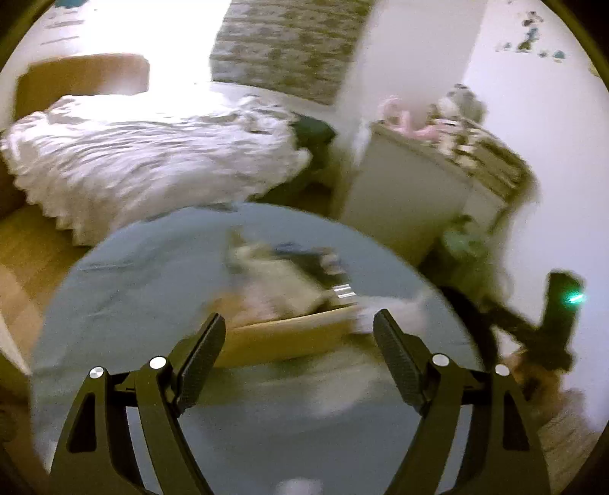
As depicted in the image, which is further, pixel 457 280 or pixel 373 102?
pixel 373 102

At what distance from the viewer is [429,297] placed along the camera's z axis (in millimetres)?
354

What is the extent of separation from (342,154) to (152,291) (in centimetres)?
185.3

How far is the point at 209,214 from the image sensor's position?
33.3 cm

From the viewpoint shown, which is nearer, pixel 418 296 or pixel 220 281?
pixel 220 281

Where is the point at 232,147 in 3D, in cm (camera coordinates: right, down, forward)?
(-26.5, -42.4, 83.5)

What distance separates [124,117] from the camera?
101.3 cm

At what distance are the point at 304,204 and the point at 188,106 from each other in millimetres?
1266

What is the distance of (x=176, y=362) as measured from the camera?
70 mm

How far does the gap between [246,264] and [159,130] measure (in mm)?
1257

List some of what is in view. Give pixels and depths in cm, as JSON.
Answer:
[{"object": "white ruffled cover", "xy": [152, 160], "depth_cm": 54.8}, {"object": "round blue-grey table", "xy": [133, 304], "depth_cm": 18.6}, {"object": "white cabinet", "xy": [411, 198], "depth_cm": 71.5}, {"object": "shallow cardboard box", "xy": [289, 338], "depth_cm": 18.0}]

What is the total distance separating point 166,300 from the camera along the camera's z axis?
0.680 feet

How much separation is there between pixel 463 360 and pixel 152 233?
0.471 meters

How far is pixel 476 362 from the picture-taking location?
263 mm

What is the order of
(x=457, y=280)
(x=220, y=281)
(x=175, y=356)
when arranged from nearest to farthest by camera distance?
(x=175, y=356) → (x=220, y=281) → (x=457, y=280)

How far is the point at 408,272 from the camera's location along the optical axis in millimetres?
392

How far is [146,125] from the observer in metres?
1.007

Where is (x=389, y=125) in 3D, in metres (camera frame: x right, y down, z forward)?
(0.655, -0.939, 1.432)
